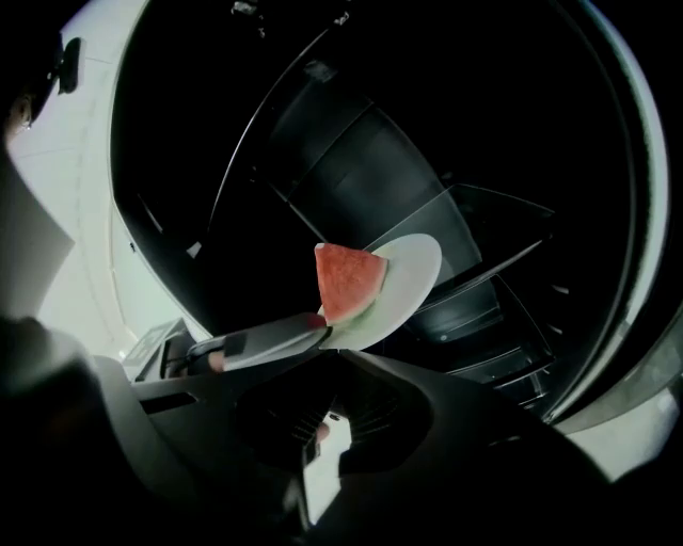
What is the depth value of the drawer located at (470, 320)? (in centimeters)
41cm

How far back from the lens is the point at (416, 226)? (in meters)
0.30m

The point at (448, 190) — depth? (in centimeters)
24cm

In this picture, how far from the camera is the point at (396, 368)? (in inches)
3in

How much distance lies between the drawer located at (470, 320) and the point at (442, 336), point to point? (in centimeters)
11cm

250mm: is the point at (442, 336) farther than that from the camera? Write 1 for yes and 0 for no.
1

